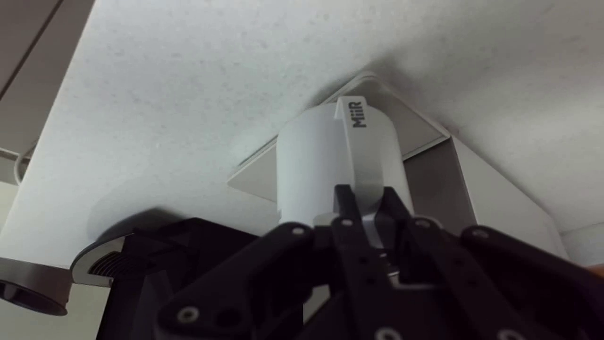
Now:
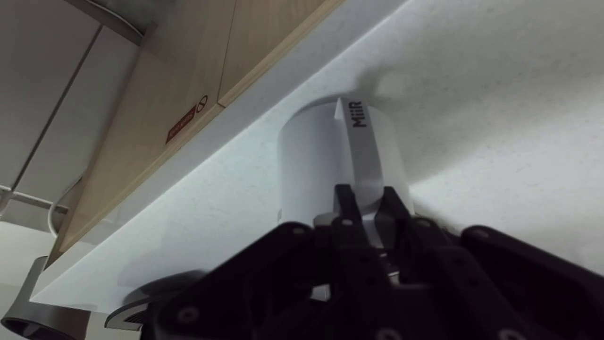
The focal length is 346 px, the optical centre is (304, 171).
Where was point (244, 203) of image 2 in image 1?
[174, 87]
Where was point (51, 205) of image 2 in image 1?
[17, 156]
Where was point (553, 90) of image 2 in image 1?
out of view
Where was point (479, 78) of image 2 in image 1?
out of view
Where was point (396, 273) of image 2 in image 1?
on the gripper
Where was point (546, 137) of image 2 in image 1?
out of view
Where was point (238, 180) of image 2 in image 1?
[152, 42]
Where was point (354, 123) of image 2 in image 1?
moved
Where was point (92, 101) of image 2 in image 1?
[64, 51]
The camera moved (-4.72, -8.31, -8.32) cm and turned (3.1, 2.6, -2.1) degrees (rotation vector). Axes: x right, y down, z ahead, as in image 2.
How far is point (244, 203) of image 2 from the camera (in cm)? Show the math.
In image 1: (174, 87)
Lens distortion: small
With the camera's turn undone = (174, 87) rotated by (-3.1, -2.6, 2.1) degrees = (160, 100)
Shift in y = 100 − 203 = -103 px
Pixels from centre = 100 − 171 = -71 px
Depth = (focal length × move down − pixels from centre × move ahead) ÷ shift = (346 × (-8.31) − (-71) × (-8.32)) ÷ (-103) = (-2875.26 − 590.72) ÷ (-103) = -3465.98 ÷ (-103) = 33.7 cm
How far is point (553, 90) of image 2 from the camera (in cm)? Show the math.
In image 1: out of view, so can't triangulate
Depth ≈ 22.4 cm
